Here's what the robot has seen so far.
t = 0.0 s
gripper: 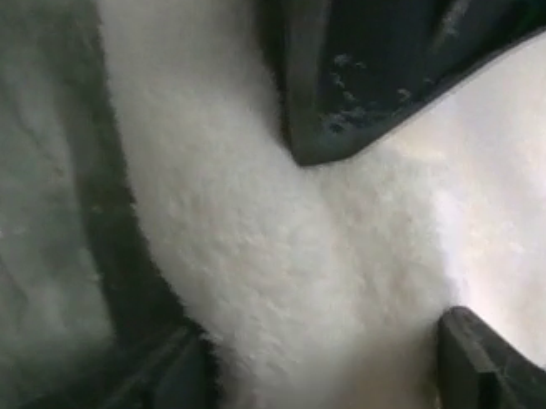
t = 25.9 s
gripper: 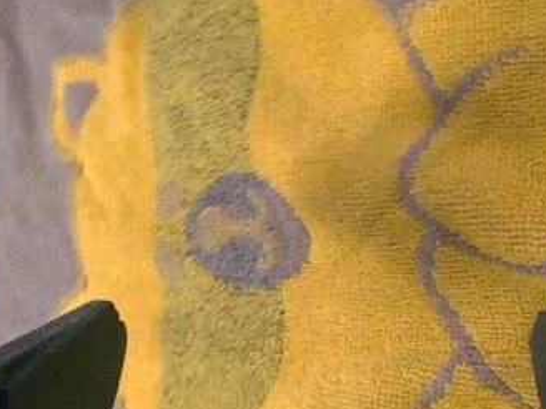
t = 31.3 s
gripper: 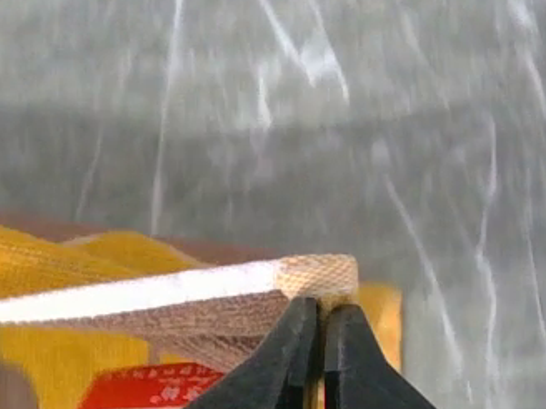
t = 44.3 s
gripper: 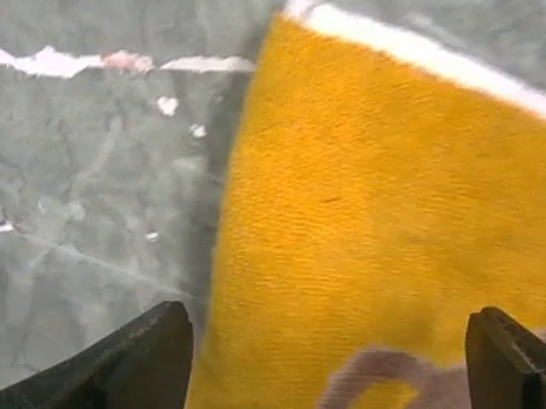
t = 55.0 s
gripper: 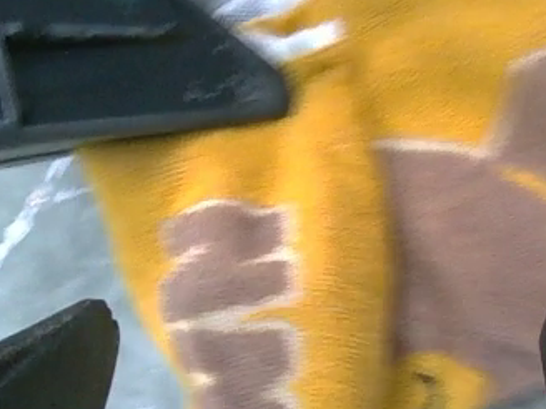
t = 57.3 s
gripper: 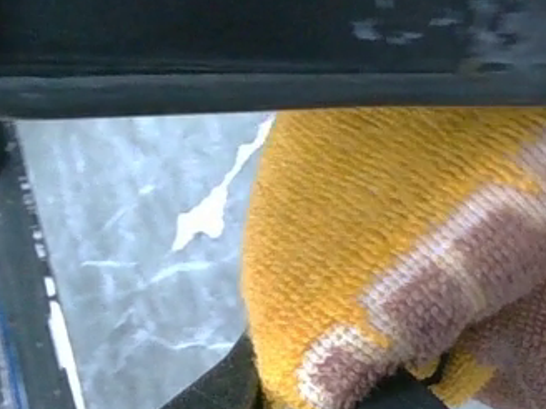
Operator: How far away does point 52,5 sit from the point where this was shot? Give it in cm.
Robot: 7.3 cm
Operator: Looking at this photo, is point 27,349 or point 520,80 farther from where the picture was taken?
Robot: point 27,349
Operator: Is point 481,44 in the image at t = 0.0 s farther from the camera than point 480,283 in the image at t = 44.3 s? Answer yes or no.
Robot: no
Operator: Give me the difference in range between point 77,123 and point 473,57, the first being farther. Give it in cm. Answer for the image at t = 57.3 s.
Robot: 27.3 cm
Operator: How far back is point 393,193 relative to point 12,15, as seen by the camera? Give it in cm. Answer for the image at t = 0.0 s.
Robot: 2.8 cm
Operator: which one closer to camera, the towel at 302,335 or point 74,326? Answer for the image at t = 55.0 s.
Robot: point 74,326
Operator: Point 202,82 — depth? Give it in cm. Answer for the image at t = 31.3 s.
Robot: 21.0 cm
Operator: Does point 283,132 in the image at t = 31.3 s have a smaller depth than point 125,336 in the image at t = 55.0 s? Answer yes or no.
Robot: yes
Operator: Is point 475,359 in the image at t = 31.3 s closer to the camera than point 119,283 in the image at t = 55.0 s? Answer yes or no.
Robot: yes
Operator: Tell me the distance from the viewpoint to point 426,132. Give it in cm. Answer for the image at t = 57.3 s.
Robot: 9.5 cm
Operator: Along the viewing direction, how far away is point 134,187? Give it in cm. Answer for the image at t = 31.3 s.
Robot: 21.4 cm
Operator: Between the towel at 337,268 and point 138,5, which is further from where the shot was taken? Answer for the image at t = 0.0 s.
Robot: the towel at 337,268
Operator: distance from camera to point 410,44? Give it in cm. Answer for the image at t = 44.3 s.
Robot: 16.8 cm
